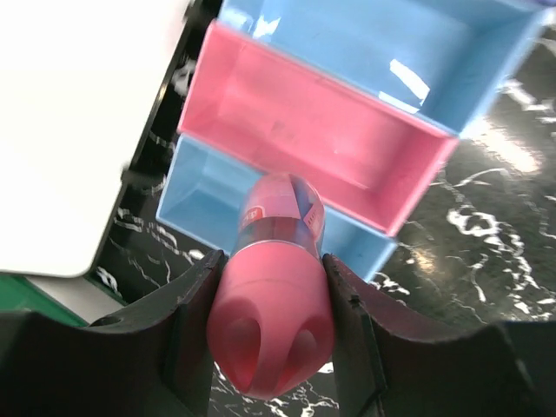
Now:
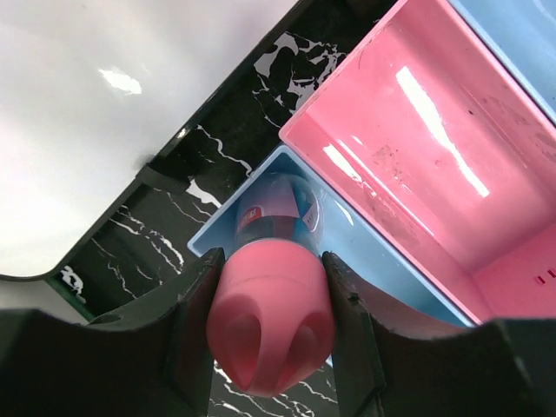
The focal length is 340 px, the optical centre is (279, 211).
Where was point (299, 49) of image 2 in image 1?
hidden
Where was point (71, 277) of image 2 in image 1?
[107, 277]
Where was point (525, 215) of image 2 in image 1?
[395, 135]
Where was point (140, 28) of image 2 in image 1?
[95, 83]
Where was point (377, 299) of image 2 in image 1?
on the gripper
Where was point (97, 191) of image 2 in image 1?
[102, 197]
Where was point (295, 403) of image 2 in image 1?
hidden
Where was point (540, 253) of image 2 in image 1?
[410, 159]
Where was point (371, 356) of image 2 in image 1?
on the gripper
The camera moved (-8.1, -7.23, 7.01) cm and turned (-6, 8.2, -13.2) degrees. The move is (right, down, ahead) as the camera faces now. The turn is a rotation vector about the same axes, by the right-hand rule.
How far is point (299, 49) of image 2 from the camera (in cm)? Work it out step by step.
In image 1: hidden, so can't triangulate
Estimated depth ~ 19.1 cm
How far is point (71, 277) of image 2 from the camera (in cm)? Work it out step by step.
In image 1: (107, 277)
Lens distortion: small
With the camera's turn undone = (107, 277) rotated by (6, -8.2, 13.2) degrees = (35, 195)
Disparity in y = 195 - 277 = -82 px
Pixels from centre = 195 - 211 = -16 px
Depth = (focal length * move down - pixels from centre * move ahead) / disparity = (340 * (-7.23) - (-16) * 7.01) / (-82) = (-2458.2 - (-112.16)) / (-82) = -2346.04 / (-82) = 28.6 cm
